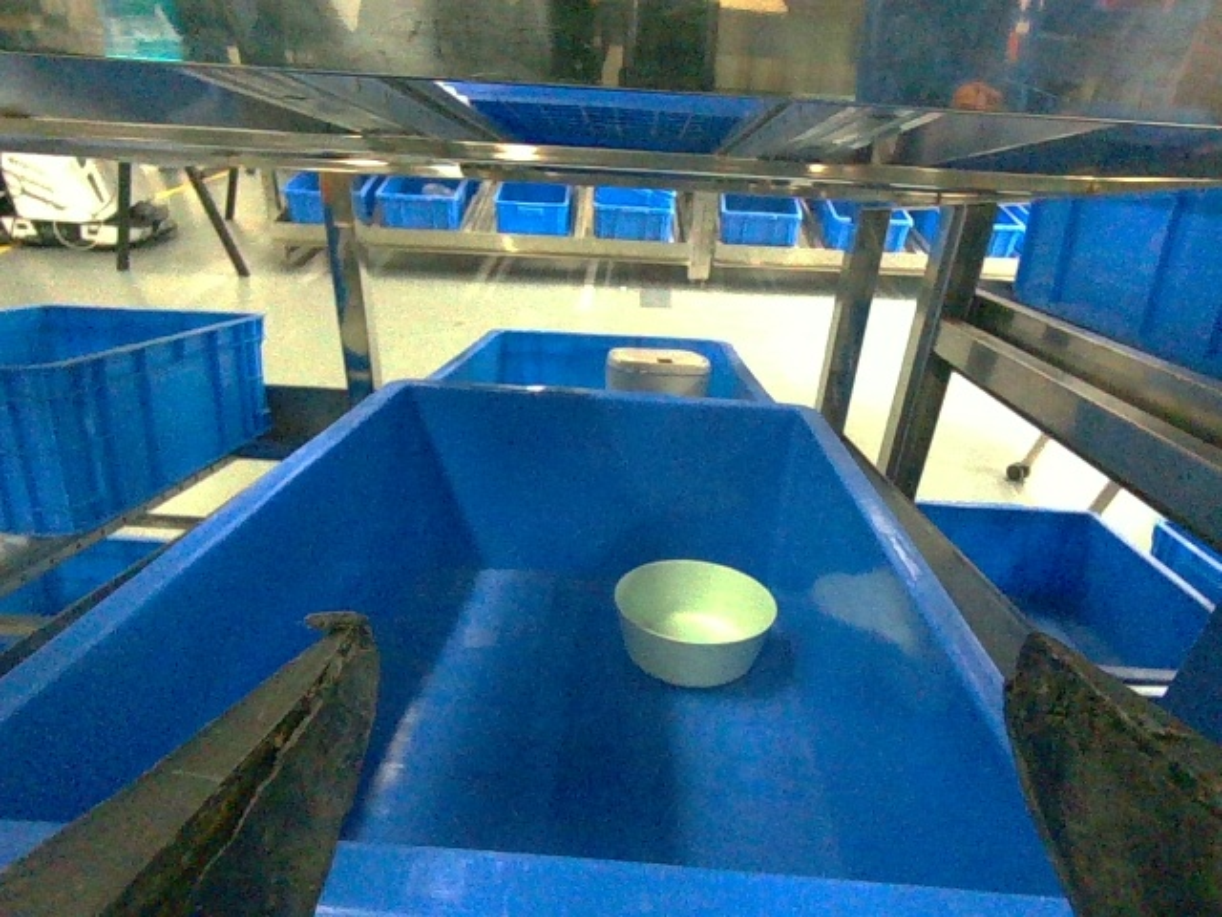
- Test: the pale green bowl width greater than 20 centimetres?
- No.
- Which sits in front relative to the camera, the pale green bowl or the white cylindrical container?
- The pale green bowl.
